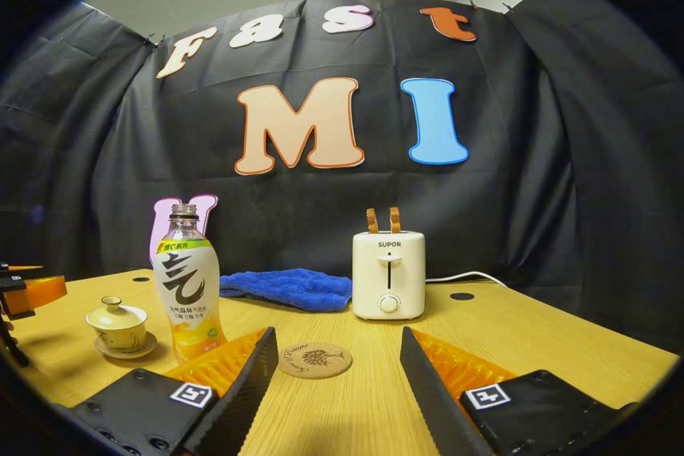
From the camera's view, is the claim 'the bottle at (187, 273) is not left of the toaster at (389, 253)' mistaken?
[1] no
[2] yes
Answer:
[2] yes
To centre the bottle at (187, 273) in the shot, which way should the camera pan, right or left?
[1] left
[2] right
Answer:
[1] left
